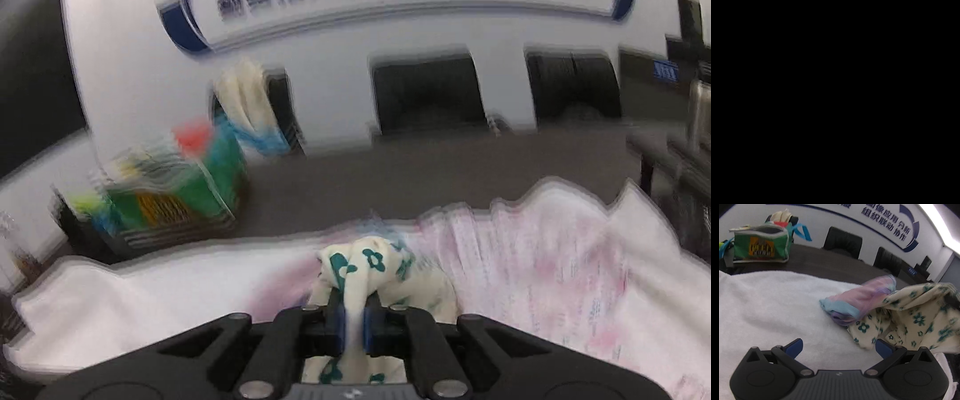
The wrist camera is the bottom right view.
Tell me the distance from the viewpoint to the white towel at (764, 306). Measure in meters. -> 0.220
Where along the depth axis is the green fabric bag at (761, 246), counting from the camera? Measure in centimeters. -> 30.3
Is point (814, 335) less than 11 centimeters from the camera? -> No
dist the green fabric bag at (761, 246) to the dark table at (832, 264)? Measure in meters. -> 0.367
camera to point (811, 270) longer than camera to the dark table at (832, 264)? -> No
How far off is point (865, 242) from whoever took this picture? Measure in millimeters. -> 2147
